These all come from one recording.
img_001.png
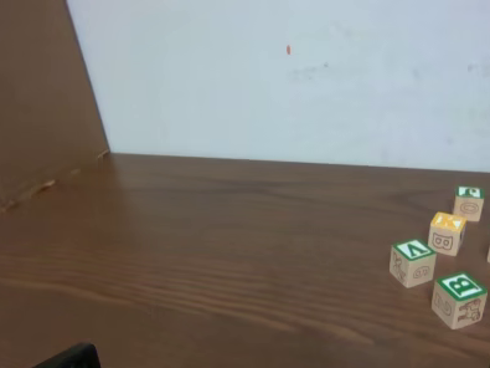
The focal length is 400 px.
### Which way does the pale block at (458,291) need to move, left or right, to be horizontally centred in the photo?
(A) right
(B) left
(B) left

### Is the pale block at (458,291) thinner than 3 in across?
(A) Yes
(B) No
(A) Yes

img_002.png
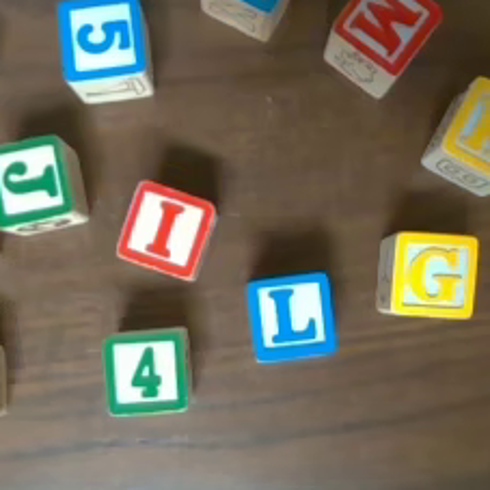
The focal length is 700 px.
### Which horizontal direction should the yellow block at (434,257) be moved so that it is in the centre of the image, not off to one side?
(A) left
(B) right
(A) left

